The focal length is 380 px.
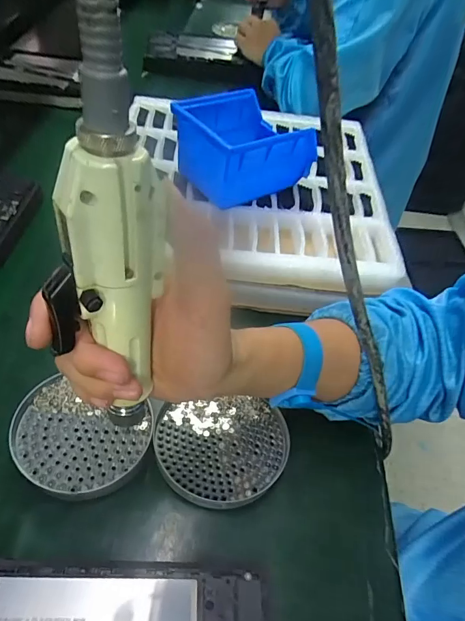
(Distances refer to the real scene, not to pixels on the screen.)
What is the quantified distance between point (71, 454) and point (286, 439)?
0.184m

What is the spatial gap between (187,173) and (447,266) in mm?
1518

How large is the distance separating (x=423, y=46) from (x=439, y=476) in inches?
40.94

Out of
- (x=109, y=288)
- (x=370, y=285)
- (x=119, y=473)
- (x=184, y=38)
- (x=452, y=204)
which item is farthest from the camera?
(x=452, y=204)

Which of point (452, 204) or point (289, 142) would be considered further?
point (452, 204)

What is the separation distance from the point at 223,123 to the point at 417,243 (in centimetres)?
144.4

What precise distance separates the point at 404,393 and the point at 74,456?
0.277 meters

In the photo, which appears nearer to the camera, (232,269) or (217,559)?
(217,559)

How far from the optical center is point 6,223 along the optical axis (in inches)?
17.75

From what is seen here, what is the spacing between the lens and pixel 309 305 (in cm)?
43.8

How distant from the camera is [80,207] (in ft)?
0.481

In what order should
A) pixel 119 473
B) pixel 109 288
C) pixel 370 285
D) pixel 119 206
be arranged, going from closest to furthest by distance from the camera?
pixel 119 206, pixel 109 288, pixel 119 473, pixel 370 285

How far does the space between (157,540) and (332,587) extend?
0.135 metres

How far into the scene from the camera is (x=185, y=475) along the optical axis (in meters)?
0.291

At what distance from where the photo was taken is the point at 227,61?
853 mm

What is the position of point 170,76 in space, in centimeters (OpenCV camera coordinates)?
(-12.7, -43.2, 82.3)

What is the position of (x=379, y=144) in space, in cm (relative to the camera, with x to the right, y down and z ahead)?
(30.6, -33.6, 92.7)

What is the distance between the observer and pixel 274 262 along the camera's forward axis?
1.365 feet

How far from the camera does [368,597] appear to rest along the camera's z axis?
255 millimetres

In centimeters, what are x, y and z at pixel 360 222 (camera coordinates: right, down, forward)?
(14.3, -9.2, 47.8)

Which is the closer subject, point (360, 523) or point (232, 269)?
point (360, 523)

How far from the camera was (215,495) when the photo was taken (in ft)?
0.932

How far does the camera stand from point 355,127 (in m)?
0.638
